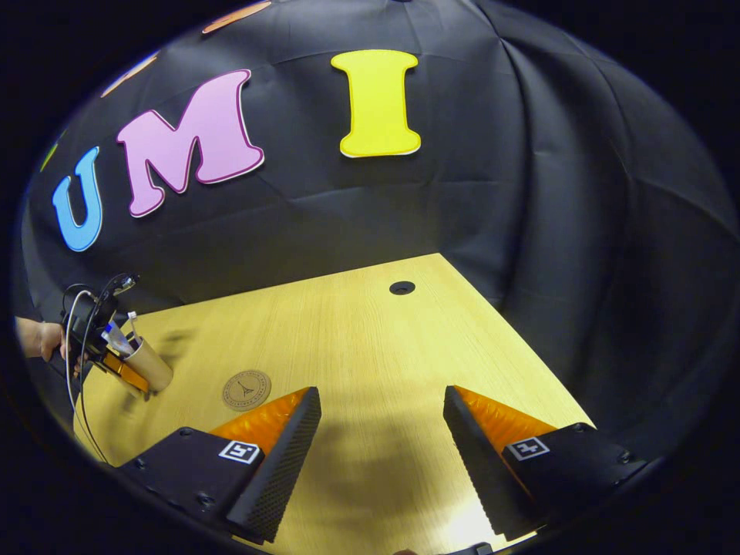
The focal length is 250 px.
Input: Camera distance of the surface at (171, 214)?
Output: Somewhere near 0.420 m.
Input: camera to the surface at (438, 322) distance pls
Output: About 0.402 m from the camera.
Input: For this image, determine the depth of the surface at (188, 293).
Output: About 0.582 m from the camera.
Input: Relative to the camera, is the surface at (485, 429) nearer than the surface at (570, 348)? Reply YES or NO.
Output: YES
